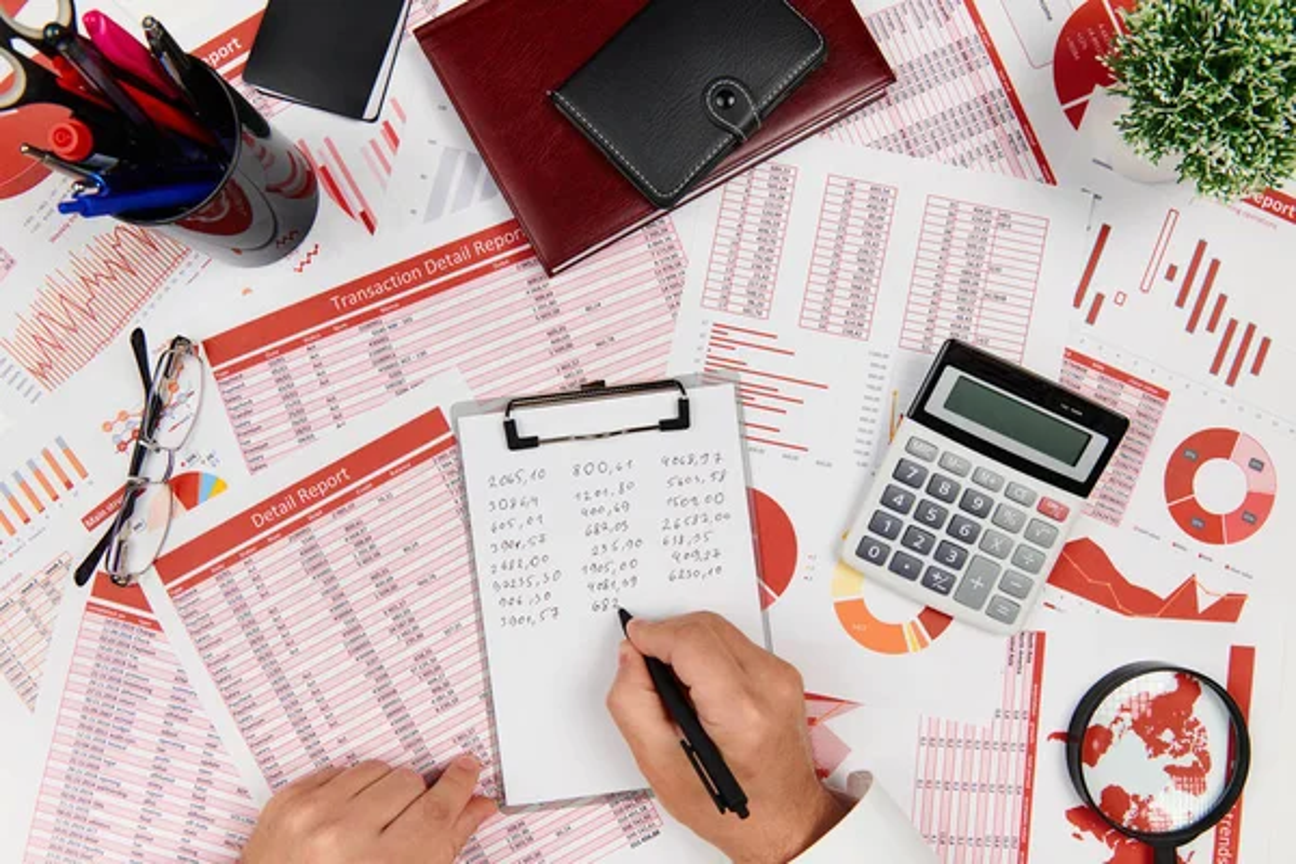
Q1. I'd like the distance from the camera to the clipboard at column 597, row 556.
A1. The camera is 27.9 inches from the clipboard at column 597, row 556.

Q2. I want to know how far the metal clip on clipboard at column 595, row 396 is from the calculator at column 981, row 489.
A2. Roughly 8.7 inches in a straight line.

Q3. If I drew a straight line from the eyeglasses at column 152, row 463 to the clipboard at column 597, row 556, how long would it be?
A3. Approximately 10.0 inches.

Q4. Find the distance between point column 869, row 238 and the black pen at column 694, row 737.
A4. About 11.6 inches, straight-line.

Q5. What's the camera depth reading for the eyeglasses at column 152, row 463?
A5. Around 27.8 inches.

